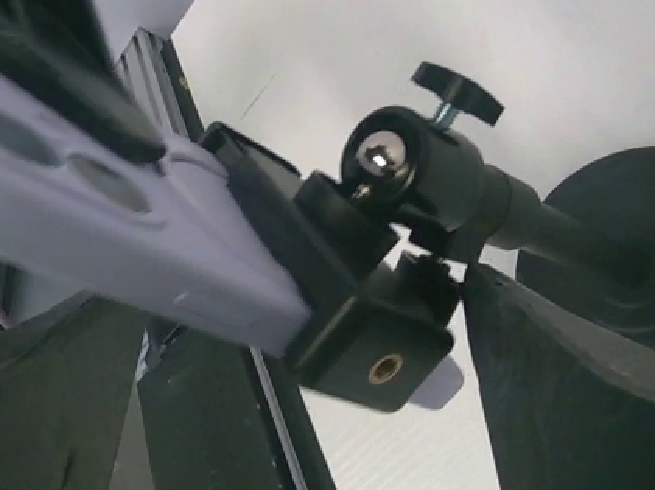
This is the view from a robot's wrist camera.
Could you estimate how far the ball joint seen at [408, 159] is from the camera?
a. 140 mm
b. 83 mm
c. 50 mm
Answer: a. 140 mm
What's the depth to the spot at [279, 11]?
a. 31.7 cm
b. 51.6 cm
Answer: b. 51.6 cm
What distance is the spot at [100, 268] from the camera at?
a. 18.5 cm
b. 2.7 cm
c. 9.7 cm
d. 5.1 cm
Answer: c. 9.7 cm
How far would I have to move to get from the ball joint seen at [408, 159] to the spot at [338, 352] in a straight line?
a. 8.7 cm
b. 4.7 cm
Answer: b. 4.7 cm
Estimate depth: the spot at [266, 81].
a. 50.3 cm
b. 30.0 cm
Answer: a. 50.3 cm
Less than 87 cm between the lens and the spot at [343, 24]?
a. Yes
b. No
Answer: a. Yes
